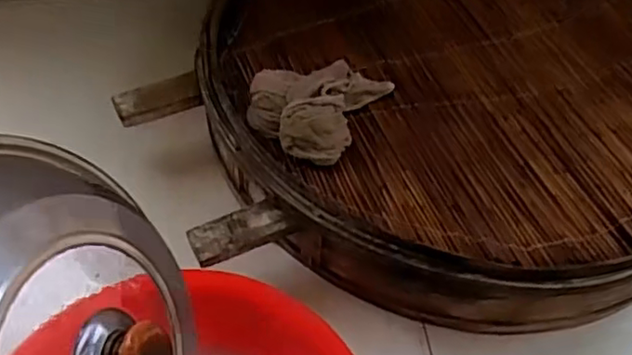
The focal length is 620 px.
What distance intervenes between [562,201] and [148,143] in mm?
567

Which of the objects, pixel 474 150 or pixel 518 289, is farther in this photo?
pixel 474 150

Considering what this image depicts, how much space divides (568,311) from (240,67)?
52.5 centimetres

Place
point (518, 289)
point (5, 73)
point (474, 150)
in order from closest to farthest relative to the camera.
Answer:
point (518, 289)
point (474, 150)
point (5, 73)

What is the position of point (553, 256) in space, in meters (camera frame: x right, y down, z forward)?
(0.276, 0.091, 0.721)

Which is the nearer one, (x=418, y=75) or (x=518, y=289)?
(x=518, y=289)

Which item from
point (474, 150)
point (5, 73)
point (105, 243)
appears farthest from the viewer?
point (5, 73)

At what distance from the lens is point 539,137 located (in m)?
0.809

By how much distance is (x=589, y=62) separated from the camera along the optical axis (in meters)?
0.877

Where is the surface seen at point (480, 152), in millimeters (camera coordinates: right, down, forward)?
(210, -32, 795)

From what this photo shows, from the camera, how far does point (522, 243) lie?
0.729 m

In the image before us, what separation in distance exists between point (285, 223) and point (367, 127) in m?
0.167

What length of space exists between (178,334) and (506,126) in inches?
20.52

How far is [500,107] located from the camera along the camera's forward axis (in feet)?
2.718

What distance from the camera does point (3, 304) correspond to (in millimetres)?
362

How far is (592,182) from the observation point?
0.777m

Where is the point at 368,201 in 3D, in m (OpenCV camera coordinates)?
(0.063, 0.029, 0.751)

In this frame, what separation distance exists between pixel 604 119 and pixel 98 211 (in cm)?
67.6

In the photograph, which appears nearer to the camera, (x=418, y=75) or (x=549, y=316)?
(x=549, y=316)

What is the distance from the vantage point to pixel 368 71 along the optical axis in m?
0.859

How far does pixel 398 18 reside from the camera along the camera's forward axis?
912 mm

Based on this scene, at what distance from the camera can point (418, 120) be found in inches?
32.12

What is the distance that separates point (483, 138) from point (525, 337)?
28.1 centimetres
